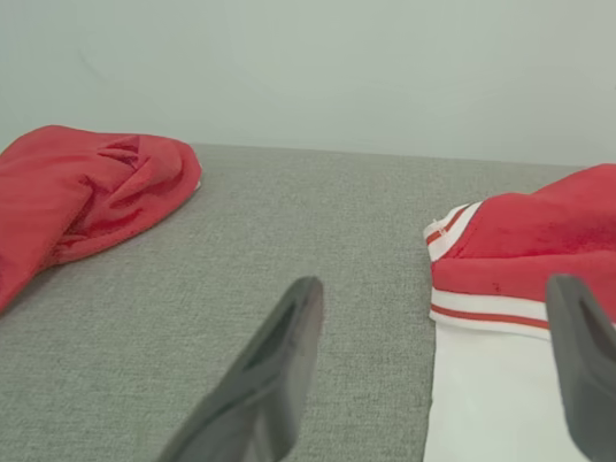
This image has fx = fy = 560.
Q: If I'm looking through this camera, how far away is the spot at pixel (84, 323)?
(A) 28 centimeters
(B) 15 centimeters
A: A
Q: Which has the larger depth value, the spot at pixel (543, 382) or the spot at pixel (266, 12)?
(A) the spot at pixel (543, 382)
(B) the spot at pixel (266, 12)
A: B
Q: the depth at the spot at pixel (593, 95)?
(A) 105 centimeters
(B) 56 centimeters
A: B
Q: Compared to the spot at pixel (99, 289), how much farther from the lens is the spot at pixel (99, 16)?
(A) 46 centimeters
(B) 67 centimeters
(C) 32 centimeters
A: C
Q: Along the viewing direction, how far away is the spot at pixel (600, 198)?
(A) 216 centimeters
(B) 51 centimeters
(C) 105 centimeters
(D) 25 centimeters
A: D
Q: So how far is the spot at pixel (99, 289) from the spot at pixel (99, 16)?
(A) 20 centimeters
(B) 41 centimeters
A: B
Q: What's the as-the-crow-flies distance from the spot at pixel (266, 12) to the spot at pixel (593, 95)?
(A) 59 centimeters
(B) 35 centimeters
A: B
